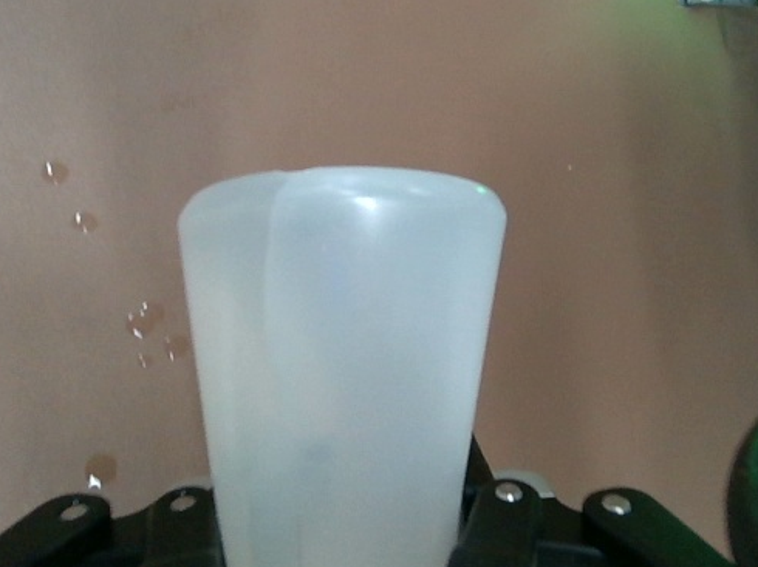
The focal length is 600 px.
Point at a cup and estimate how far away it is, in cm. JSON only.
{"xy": [342, 281], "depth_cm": 10.8}
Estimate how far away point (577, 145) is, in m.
0.478
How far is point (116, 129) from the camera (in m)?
0.294
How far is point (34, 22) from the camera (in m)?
0.275
